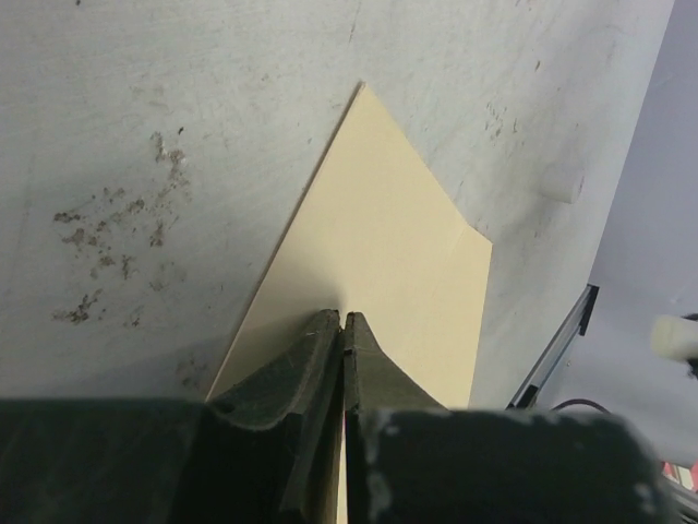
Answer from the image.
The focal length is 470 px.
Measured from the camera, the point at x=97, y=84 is eight centimetres away.
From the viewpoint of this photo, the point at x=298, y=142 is twelve centimetres away.
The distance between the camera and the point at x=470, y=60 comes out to seventeen centimetres.
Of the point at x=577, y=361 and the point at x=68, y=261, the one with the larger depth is the point at x=577, y=361.
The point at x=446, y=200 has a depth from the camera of nineteen centimetres.
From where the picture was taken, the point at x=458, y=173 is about nineteen centimetres away.
